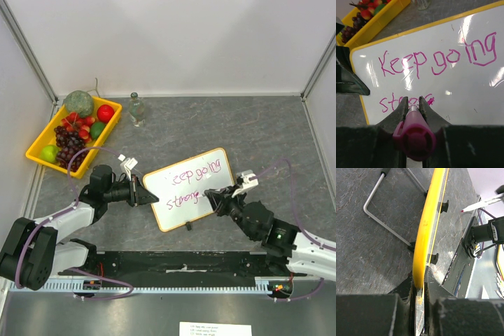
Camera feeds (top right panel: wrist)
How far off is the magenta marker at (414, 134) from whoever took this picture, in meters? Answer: Around 0.062 m
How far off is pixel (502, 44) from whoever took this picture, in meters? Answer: Around 0.190 m
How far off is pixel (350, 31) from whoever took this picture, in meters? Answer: Around 0.554 m
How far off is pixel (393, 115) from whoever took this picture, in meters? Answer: Around 0.096 m
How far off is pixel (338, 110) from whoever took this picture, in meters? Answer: Around 0.445 m
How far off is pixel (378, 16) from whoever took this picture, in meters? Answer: Around 0.528 m
